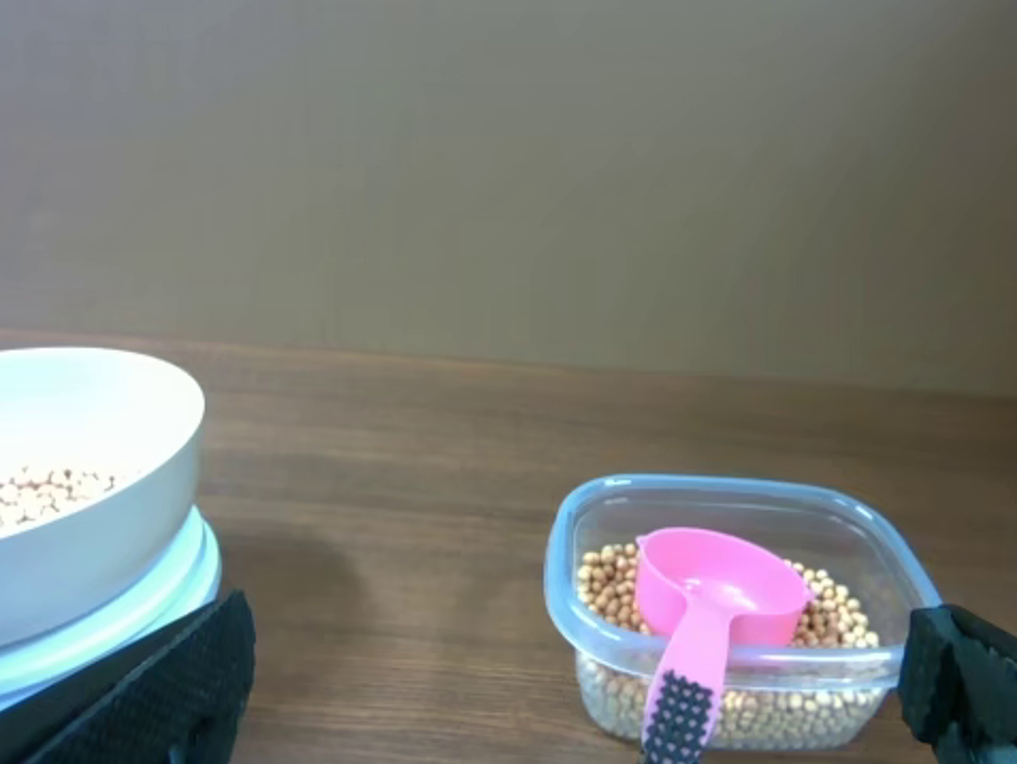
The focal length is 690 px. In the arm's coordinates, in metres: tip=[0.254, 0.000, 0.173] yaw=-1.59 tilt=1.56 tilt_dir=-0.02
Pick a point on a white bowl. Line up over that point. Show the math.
White bowl: at (69, 406)
Where the gripper would land: below the picture
Error right in the picture ≈ -0.260 m
Error up in the picture ≈ 0.240 m
Picture right, in the arm's axes = (cos(yaw), sin(yaw)) = (cos(-1.59), sin(-1.59)) = (-0.019, -1.000)
Picture up, in the arm's axes = (-sin(yaw), cos(yaw)) = (1.000, -0.019)
Move = error right · picture right + error up · picture up = -0.260 · (-0.019, -1.000) + 0.240 · (1.000, -0.019) = (0.245, 0.255) m
Target = tip + move = (0.254, 0.000) + (0.245, 0.255) = (0.499, 0.255) m
Distance to move = √(0.245² + 0.255²) = 0.354 m
Lined up already (within 0.02 m)? 0.354 ≥ 0.02, so no
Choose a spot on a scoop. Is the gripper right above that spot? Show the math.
Scoop: at (740, 577)
Where the gripper would land: below the picture
Error right in the picture ≈ 0.081 m
Error up in the picture ≈ 0.181 m
Picture right, in the arm's axes = (cos(yaw), sin(yaw)) = (cos(-1.59), sin(-1.59)) = (-0.019, -1.000)
Picture up, in the arm's axes = (-sin(yaw), cos(yaw)) = (1.000, -0.019)
Move = error right · picture right + error up · picture up = 0.081 · (-0.019, -1.000) + 0.181 · (1.000, -0.019) = (0.179, -0.084) m
Target = tip + move = (0.254, 0.000) + (0.179, -0.084) = (0.433, -0.084) m
Distance to move = √(0.179² + (-0.084)²) = 0.198 m
Lined up (within 0.02 m)? 0.198 ≥ 0.02, so no
